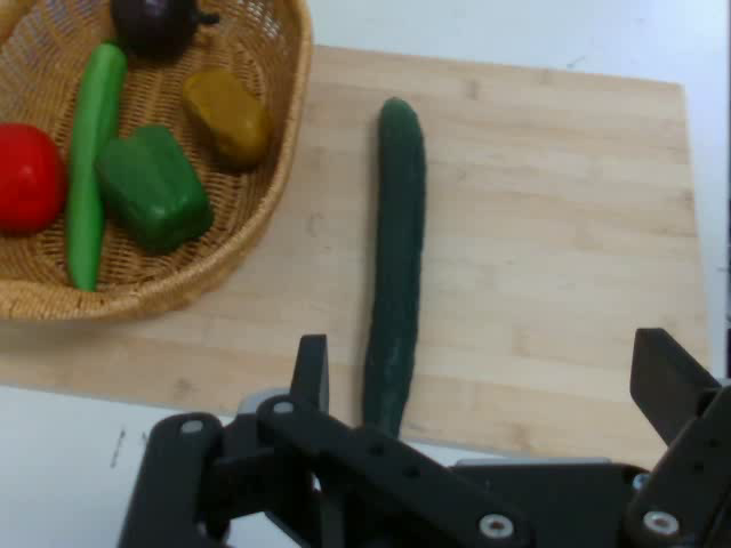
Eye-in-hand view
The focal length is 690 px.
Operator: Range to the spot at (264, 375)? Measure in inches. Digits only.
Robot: 19.5
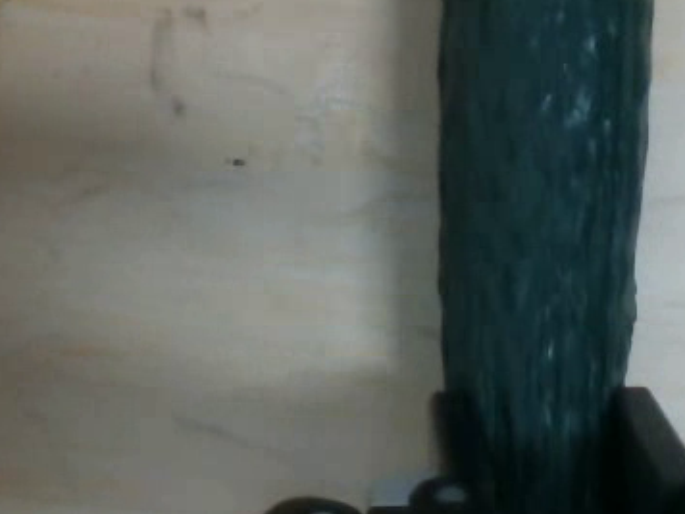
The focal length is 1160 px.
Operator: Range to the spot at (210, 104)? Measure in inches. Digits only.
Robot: 9.3
